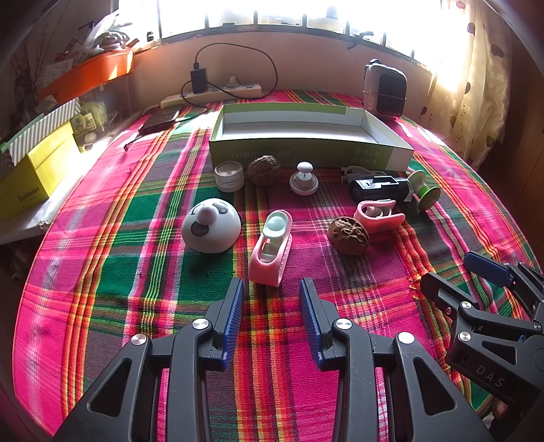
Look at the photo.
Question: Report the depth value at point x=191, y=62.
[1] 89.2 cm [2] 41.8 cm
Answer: 2

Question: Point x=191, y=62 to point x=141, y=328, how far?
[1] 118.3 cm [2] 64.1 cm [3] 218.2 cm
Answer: 2

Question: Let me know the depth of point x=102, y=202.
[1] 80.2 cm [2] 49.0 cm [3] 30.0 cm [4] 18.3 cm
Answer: 4

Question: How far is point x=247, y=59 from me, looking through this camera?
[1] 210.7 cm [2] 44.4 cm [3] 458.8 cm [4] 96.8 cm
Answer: 2

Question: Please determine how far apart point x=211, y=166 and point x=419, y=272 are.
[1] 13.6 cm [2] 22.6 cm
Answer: 2

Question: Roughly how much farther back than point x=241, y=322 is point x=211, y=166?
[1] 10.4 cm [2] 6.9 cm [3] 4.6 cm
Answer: 1

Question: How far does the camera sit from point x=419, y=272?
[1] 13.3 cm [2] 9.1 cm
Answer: 1

